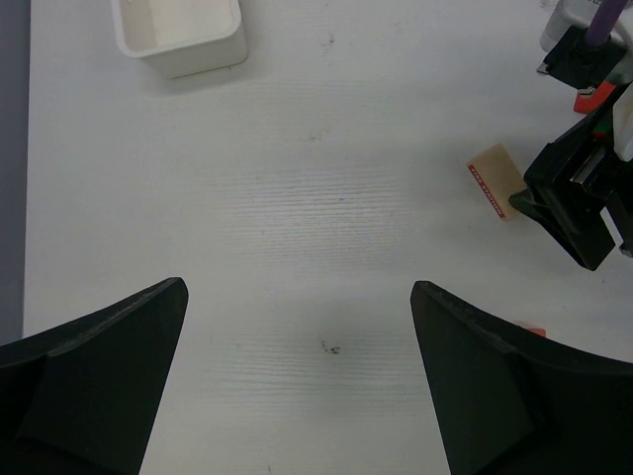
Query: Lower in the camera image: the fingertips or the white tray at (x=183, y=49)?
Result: the fingertips
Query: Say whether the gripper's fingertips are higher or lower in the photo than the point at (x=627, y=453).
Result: higher
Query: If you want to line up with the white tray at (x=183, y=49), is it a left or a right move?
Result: left
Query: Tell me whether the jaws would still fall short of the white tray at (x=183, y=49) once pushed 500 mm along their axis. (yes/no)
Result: no
